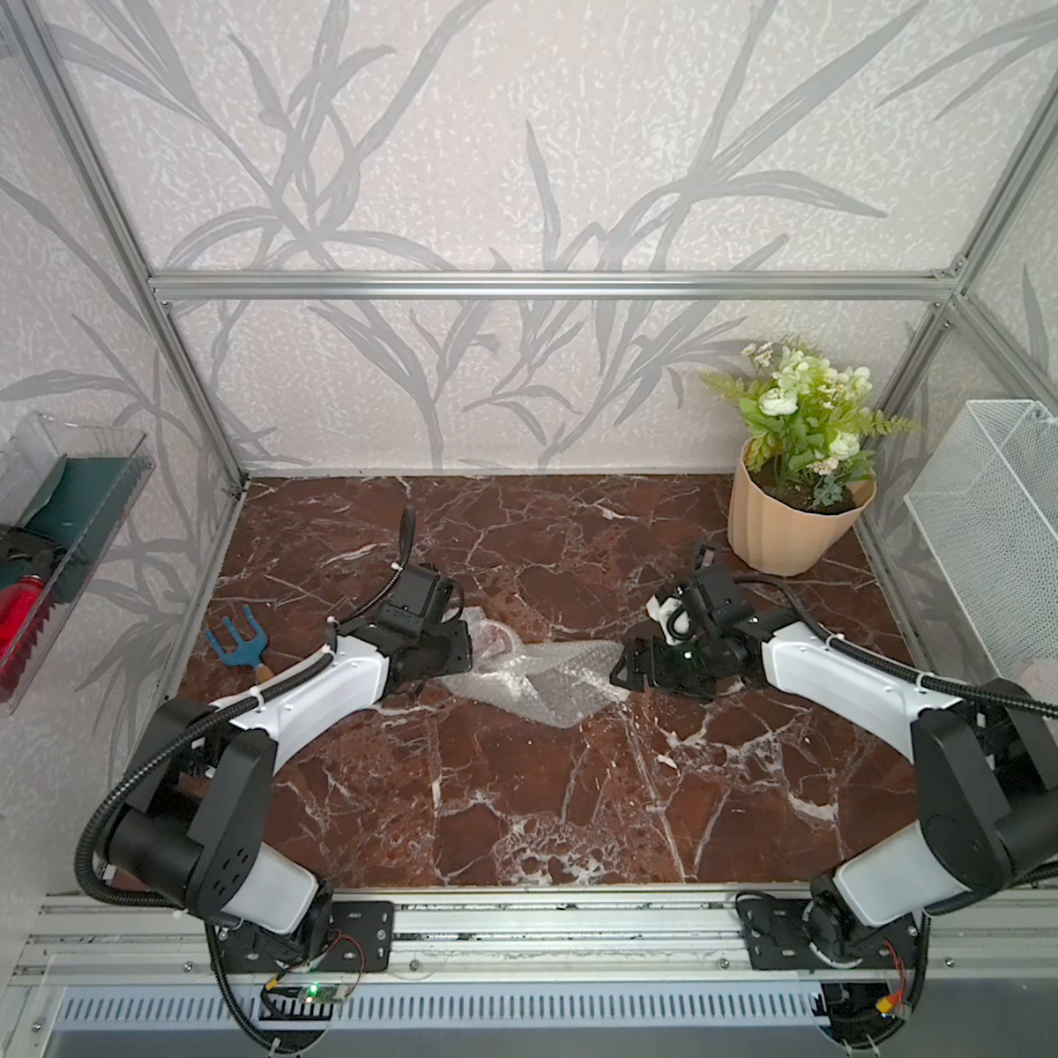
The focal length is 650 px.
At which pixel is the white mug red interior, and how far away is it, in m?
(494, 643), 0.918 m
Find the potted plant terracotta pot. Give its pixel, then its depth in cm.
(803, 472), 103.5 cm
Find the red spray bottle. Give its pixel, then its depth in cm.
(8, 626), 60.7 cm
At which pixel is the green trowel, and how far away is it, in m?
(66, 527), 0.729 m
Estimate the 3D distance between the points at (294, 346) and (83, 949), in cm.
85.7
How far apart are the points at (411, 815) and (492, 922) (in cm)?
16.1
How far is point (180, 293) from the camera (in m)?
0.952
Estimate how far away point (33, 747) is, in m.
0.765
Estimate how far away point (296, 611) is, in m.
1.040
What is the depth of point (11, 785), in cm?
73.5
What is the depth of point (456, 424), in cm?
119.2
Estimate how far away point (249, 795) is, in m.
0.449
